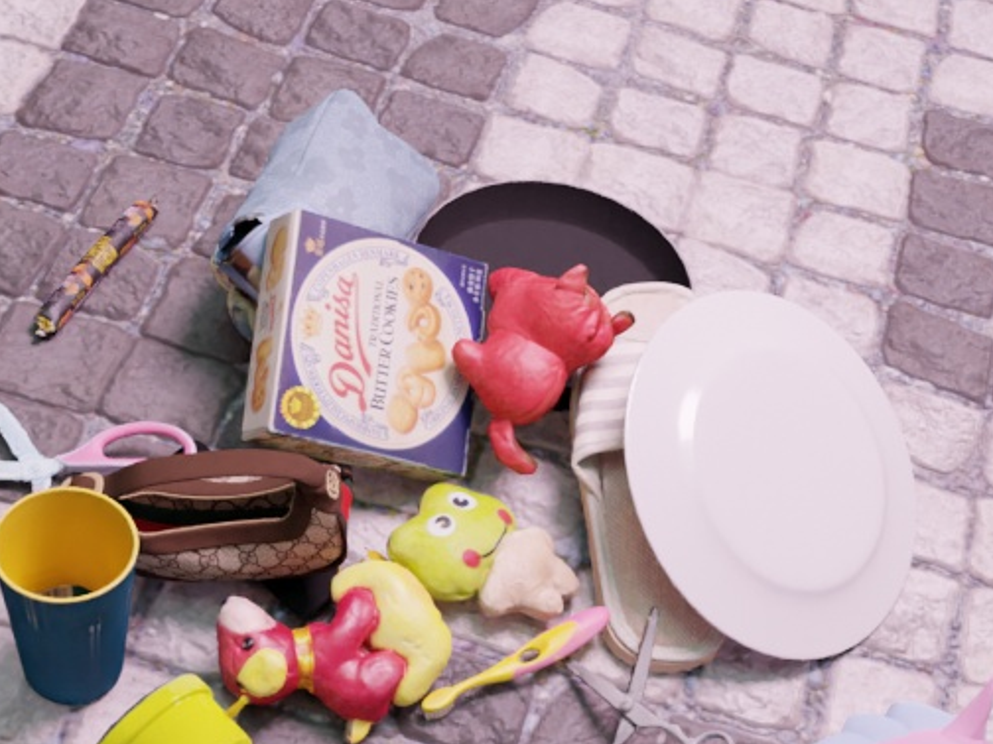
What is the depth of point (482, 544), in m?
1.108
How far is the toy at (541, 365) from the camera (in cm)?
114.2
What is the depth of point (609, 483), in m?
1.134
